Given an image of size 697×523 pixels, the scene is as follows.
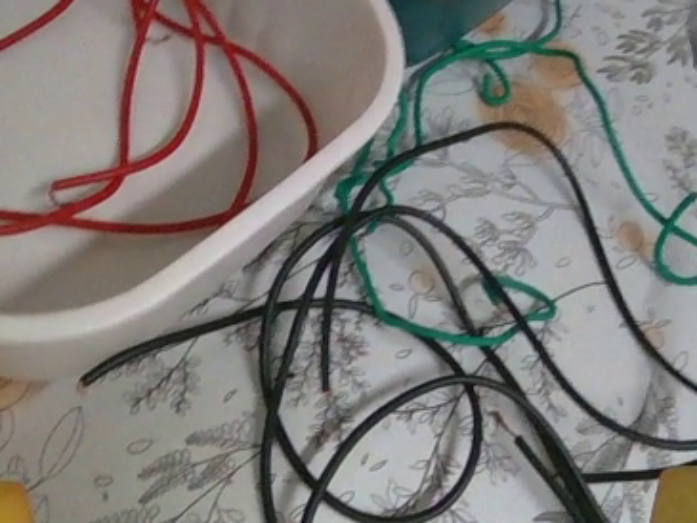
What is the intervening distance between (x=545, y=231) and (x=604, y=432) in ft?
0.251

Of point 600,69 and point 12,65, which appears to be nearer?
point 12,65

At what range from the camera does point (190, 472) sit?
20.8cm

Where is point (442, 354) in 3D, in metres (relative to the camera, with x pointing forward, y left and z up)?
(0.243, -0.030, -0.030)

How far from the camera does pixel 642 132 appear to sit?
1.063 ft

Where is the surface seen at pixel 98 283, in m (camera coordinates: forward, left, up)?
(0.223, 0.076, -0.007)

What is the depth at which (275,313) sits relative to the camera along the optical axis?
0.230 meters

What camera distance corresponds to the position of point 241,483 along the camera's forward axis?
0.211 metres

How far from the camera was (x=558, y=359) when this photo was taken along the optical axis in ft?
0.846

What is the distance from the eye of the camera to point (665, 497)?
0.093 metres

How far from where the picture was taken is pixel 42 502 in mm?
194

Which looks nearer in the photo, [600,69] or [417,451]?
[417,451]

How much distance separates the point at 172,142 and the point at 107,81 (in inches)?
1.52

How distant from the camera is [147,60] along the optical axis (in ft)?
0.874

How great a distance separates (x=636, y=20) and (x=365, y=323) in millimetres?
225

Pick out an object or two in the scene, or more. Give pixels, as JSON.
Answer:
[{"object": "white tray", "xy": [188, 289]}, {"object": "green cable", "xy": [621, 167]}]

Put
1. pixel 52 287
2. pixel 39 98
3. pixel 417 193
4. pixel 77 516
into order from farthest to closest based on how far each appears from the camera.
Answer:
pixel 417 193, pixel 39 98, pixel 52 287, pixel 77 516

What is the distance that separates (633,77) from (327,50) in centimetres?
16.9
